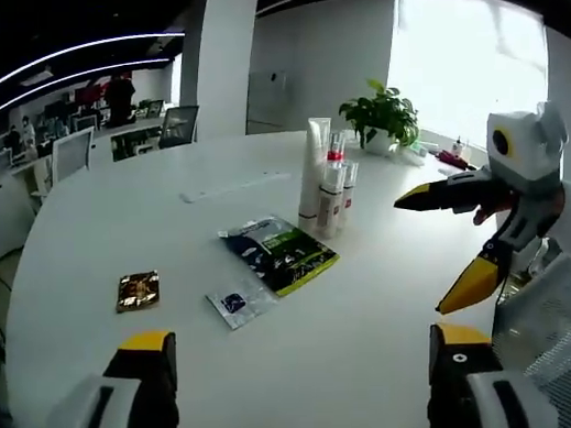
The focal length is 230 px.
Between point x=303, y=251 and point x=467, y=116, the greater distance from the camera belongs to point x=467, y=116.
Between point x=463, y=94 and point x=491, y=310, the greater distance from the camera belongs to point x=463, y=94.
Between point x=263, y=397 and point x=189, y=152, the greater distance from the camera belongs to point x=189, y=152.
